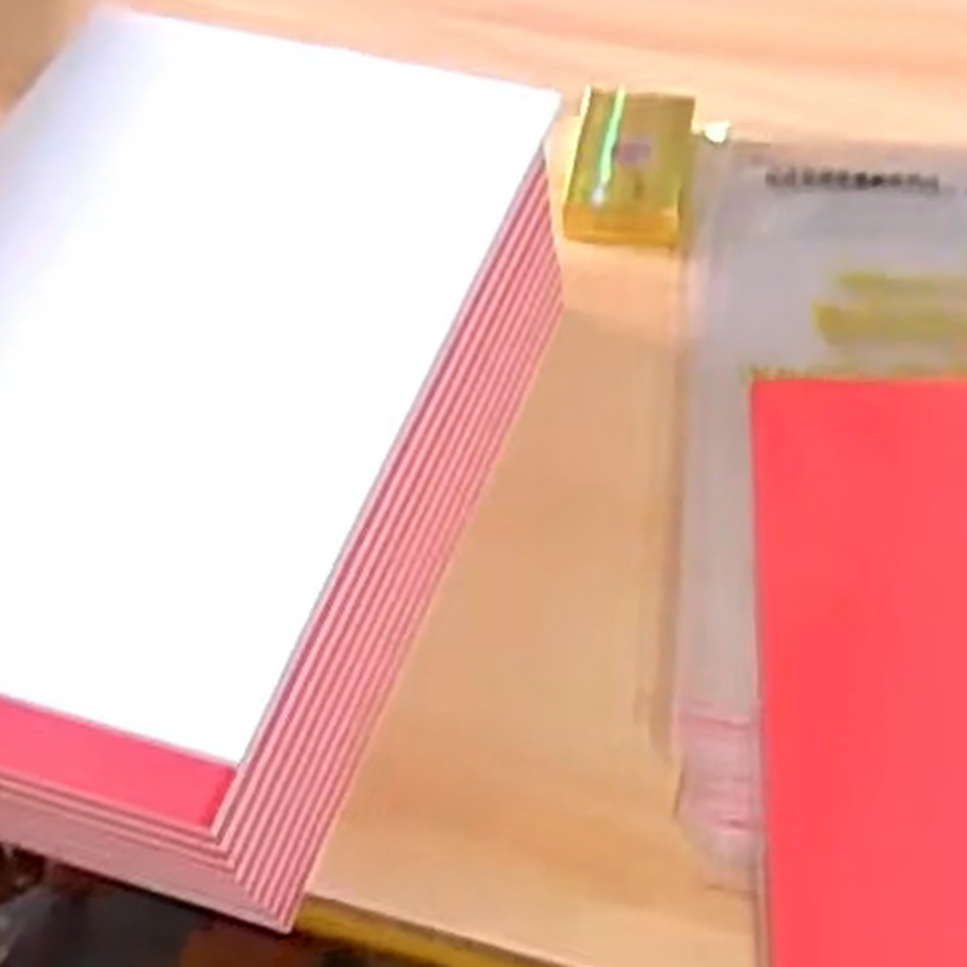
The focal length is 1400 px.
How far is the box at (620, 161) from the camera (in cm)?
68.5
